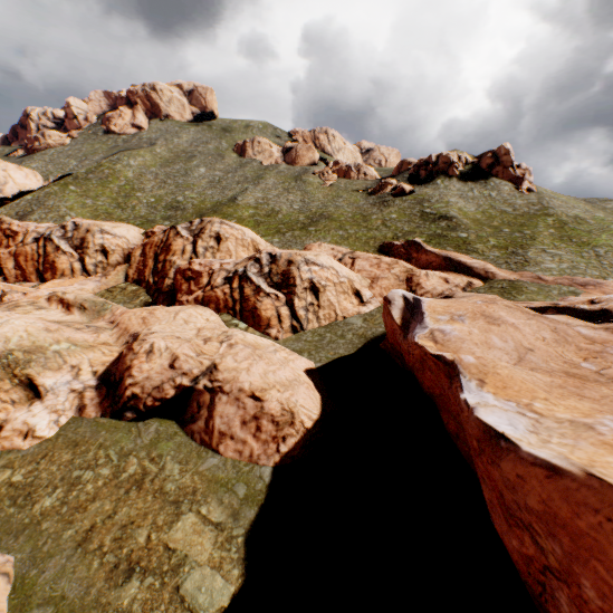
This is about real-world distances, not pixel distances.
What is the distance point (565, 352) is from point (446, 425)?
6.66m

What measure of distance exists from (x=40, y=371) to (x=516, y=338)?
92.4ft

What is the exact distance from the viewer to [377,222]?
59311 mm

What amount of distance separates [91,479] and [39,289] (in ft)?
92.8

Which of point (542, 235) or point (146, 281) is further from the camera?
point (542, 235)

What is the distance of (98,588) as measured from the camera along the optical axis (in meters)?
14.1

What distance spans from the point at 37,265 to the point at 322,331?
38075 mm

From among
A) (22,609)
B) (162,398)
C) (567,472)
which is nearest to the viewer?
(567,472)

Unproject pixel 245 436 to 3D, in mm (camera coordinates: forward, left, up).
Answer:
(19737, 3303, -7063)

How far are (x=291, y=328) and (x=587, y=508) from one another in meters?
25.3

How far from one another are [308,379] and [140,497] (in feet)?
36.1

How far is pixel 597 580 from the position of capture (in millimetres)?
7062

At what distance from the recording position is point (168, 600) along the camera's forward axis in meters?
13.5

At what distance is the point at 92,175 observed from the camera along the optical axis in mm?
78240

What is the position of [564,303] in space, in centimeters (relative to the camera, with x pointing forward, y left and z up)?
(2590, -1946, 27)

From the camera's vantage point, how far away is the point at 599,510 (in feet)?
22.7

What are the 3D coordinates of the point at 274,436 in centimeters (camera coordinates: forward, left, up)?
(1924, 168, -692)

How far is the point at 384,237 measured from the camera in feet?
176

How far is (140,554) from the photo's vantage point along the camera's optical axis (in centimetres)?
1517

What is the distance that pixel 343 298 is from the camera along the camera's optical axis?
33699 millimetres

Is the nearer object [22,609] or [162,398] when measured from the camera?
[22,609]

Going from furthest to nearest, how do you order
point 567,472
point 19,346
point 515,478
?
point 19,346, point 515,478, point 567,472
